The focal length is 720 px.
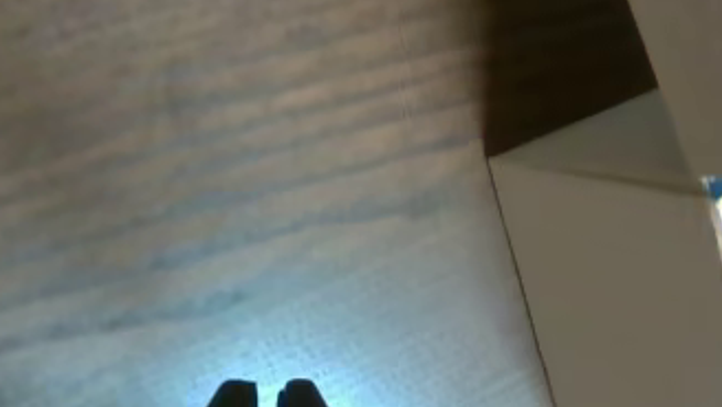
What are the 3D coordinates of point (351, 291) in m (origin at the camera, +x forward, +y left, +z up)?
(0.264, 0.005, -0.032)

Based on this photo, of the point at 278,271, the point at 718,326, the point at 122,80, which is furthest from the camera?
the point at 278,271

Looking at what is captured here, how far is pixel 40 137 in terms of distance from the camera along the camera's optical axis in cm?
21.3

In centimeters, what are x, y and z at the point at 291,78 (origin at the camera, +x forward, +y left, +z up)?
(24.3, 2.4, 4.3)

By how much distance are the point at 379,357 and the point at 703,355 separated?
0.107 meters

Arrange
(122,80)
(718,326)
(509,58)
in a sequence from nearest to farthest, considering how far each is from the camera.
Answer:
1. (718,326)
2. (122,80)
3. (509,58)

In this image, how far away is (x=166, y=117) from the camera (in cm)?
22.8

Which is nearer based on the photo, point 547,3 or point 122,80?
point 122,80

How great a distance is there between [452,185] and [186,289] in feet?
0.346

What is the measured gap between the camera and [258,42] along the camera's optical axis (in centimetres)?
23.7

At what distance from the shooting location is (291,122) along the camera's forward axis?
0.246 meters

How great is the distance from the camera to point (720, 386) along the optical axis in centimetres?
20.9

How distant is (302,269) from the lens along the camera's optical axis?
0.255 metres

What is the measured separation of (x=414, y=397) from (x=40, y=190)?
157 millimetres

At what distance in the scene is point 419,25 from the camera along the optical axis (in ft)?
0.852

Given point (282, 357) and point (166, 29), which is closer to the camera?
point (166, 29)

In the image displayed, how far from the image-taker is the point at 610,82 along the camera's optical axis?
29.6cm

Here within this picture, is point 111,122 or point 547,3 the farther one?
point 547,3

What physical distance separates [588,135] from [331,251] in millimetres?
101

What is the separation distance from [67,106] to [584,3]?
0.198 meters

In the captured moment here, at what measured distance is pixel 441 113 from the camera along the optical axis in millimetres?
268

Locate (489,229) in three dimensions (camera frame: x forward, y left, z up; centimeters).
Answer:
(28.3, -4.8, -1.0)

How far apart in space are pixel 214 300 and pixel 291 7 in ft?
0.340
